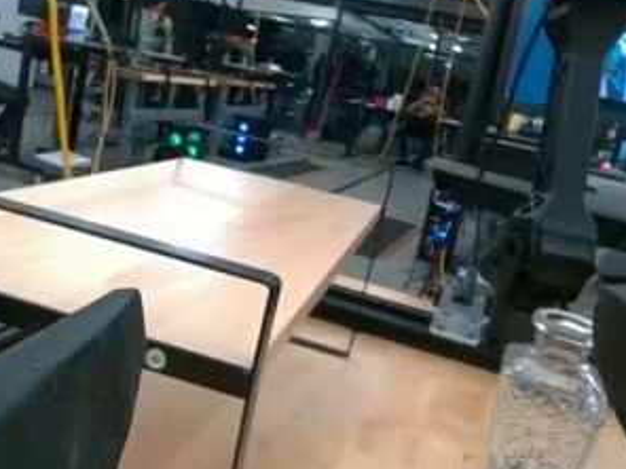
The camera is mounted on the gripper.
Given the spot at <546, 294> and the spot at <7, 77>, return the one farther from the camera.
The spot at <7, 77>.
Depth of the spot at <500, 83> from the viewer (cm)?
106.6 centimeters.
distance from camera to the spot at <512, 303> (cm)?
68.6 centimeters.
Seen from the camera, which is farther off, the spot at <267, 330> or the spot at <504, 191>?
The spot at <504, 191>.
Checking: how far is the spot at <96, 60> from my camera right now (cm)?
362.7 centimeters.
